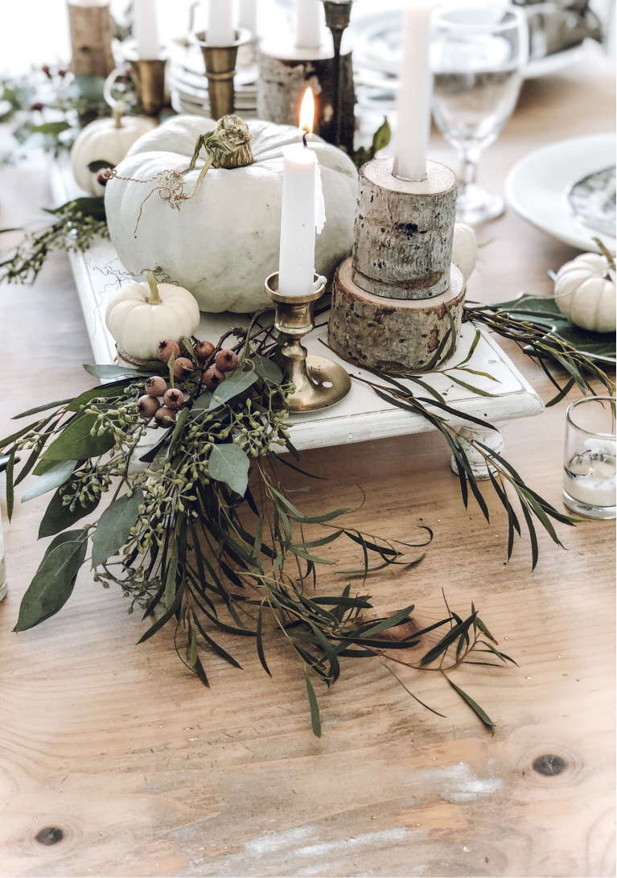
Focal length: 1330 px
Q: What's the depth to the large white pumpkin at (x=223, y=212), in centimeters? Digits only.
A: 106.9
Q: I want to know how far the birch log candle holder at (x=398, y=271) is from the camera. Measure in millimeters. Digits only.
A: 1029
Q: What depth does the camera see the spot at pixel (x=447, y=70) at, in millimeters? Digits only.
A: 1439
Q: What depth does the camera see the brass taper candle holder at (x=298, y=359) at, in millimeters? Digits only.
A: 1010
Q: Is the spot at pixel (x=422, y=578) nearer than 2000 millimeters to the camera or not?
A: yes
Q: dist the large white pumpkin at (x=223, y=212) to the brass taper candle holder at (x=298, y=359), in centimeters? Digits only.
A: 14.7
